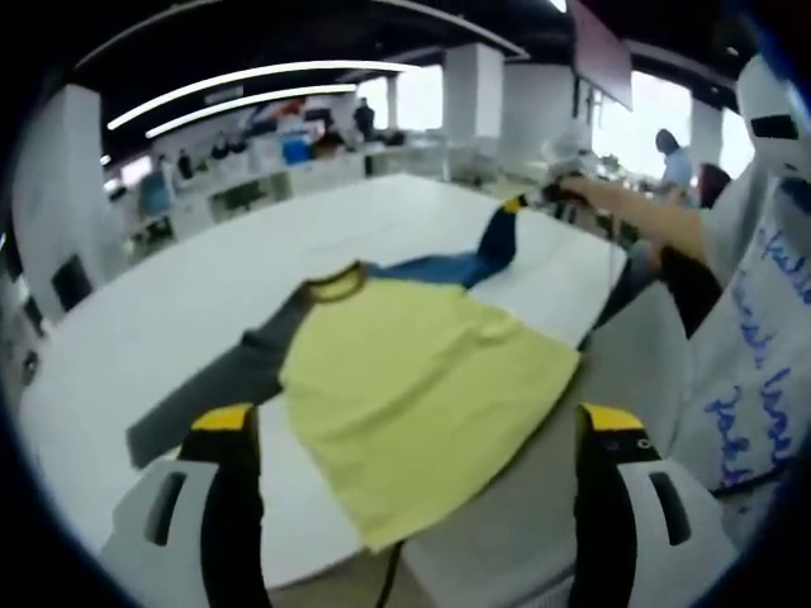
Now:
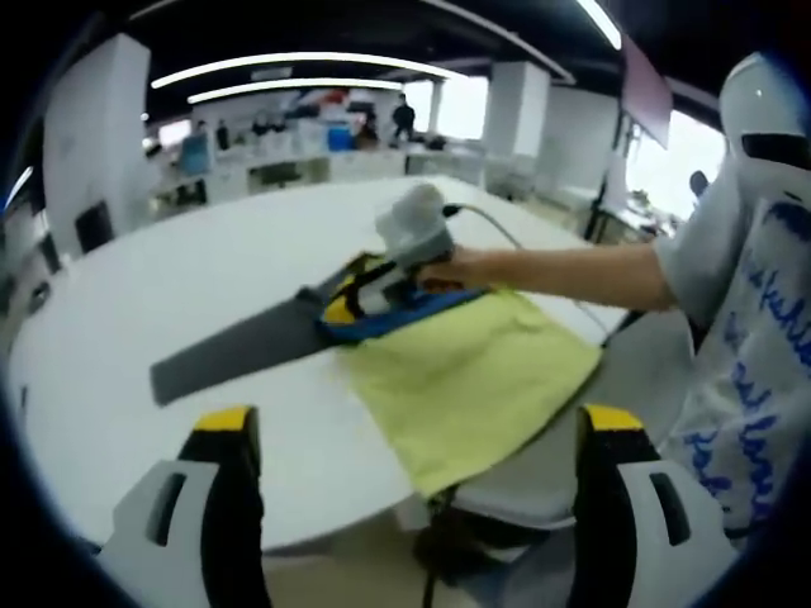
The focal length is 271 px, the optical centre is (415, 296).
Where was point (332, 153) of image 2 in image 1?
[290, 167]
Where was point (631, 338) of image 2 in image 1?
[616, 331]
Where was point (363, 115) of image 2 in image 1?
[320, 122]
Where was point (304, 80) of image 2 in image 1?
[258, 96]
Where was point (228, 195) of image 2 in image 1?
[195, 227]
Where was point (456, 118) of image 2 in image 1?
[415, 110]
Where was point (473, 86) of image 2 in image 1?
[427, 76]
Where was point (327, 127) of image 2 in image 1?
[282, 141]
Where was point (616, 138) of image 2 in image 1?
[576, 106]
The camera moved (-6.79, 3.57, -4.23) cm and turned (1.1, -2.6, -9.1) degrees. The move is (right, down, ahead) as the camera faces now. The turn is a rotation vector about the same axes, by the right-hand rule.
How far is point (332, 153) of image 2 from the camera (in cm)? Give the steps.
In image 1: (290, 167)
Lens distortion: too large to triangulate
Depth: about 216.1 cm
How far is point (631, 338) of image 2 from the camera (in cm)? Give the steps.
In image 1: (616, 331)
Lens distortion: too large to triangulate
Depth: about 37.6 cm
